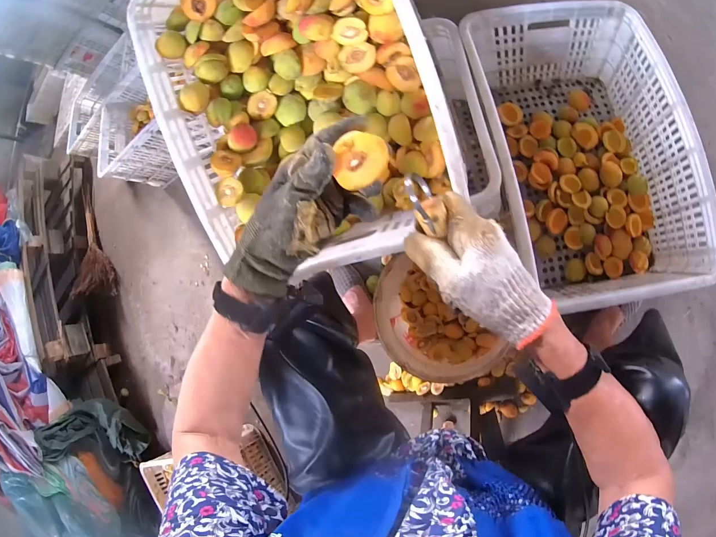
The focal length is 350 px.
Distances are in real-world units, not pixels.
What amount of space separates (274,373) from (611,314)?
2.044ft

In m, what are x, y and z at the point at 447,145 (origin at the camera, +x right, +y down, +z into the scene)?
(0.089, -0.125, 0.331)

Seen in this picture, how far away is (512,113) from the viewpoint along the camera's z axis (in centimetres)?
66.9

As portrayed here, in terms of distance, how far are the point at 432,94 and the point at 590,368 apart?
292 millimetres

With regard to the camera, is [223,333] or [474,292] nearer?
[474,292]

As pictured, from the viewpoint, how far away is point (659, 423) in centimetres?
22.8

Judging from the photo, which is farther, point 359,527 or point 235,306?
point 235,306

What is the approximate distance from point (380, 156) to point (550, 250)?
0.545 m

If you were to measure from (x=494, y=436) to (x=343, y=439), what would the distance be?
0.738 feet

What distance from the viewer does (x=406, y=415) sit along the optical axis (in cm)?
80.0

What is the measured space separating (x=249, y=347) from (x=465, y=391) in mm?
595

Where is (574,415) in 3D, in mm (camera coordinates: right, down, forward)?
(182, 123, 236)

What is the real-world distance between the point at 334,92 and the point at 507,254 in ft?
1.211

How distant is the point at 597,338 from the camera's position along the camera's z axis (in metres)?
0.559

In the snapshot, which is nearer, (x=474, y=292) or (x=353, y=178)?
(x=474, y=292)

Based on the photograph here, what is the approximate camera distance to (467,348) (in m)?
0.624

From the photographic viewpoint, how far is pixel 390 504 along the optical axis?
0.229 meters

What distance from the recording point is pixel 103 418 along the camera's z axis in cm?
98.8

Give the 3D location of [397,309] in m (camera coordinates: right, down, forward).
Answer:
(0.076, 0.079, 0.680)

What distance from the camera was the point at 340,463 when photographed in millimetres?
393

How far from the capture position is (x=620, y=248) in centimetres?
57.0
